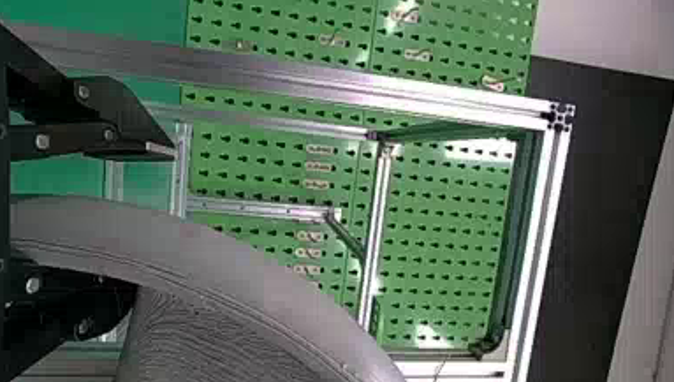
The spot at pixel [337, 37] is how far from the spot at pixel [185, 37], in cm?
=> 40.3 centimeters.
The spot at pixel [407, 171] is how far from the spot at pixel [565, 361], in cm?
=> 100.6 centimeters.
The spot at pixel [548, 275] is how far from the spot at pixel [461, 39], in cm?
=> 87.2 centimeters.
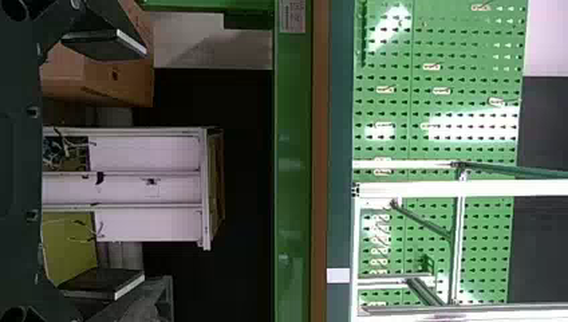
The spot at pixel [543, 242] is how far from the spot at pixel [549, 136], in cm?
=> 51.7 centimeters.
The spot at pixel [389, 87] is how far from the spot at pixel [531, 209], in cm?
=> 93.4 centimeters.
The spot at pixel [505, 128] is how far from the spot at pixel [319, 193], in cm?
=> 125.0 centimeters.
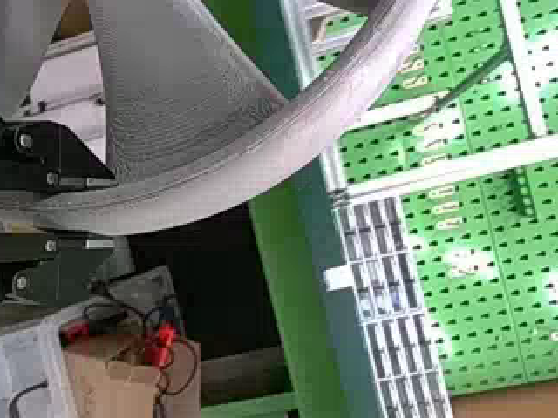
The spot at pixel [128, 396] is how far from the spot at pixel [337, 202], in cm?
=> 56.4 centimeters.
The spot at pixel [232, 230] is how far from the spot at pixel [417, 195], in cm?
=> 59.9 centimeters.
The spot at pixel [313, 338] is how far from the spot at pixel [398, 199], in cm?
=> 65.5 centimeters.
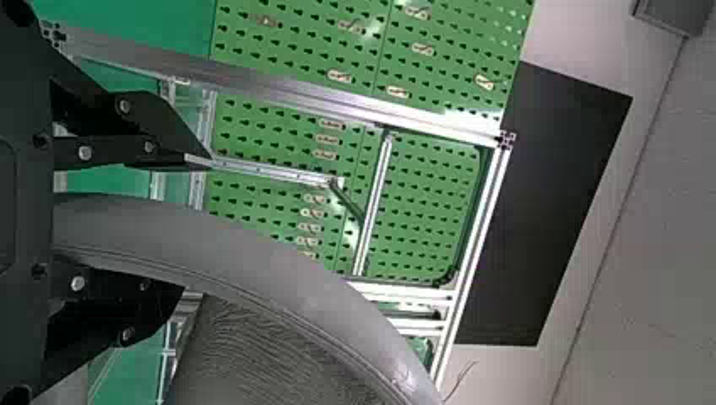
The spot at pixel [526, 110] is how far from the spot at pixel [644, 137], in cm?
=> 69.9 centimeters.
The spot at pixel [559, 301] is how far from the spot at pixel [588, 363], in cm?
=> 36.9 centimeters.
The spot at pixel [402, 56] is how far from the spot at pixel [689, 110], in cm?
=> 132.3 centimeters.
